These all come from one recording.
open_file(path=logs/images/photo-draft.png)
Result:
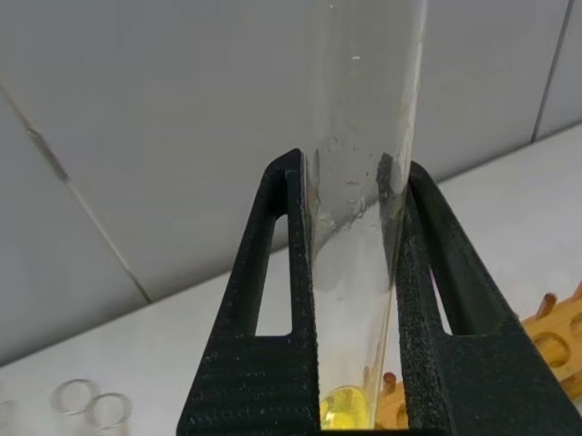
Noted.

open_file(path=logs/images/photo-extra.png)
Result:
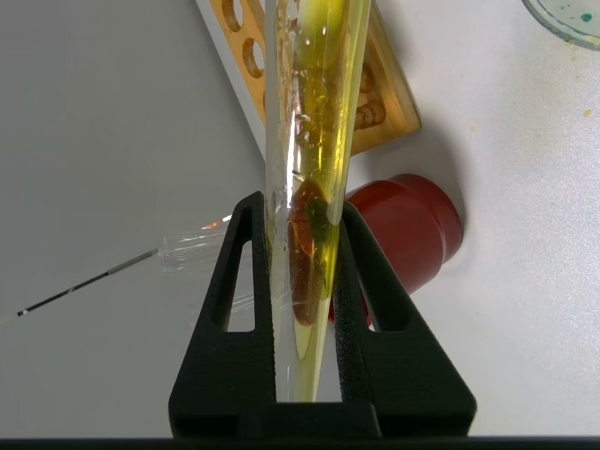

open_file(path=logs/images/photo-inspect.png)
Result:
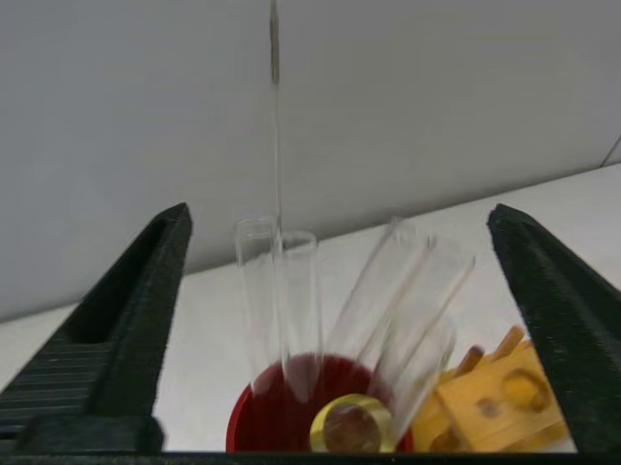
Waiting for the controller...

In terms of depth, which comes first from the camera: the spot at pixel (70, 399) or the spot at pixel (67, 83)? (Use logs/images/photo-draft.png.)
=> The spot at pixel (67, 83) is the nearer one.
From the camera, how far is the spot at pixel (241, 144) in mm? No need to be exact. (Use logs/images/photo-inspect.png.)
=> I'd say 297 millimetres.
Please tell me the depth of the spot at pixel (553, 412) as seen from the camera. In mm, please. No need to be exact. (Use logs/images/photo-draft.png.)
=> The depth is 69 millimetres.
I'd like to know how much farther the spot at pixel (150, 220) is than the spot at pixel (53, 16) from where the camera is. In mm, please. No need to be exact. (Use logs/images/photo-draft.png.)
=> The gap is 137 millimetres.
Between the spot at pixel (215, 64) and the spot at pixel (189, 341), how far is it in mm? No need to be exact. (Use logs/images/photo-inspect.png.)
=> roughly 198 millimetres
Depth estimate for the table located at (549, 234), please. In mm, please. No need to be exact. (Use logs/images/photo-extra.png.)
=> 232 millimetres or so.
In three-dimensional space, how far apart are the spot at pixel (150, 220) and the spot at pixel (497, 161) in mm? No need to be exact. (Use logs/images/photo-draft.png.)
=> Roughly 326 millimetres in a straight line.
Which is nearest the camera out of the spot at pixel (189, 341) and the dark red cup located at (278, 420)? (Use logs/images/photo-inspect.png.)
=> The closer one is the dark red cup located at (278, 420).
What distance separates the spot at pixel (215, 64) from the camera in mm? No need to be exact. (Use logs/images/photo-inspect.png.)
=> Depth: 251 millimetres.
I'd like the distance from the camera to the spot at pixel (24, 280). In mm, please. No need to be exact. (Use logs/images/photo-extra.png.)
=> 330 millimetres.
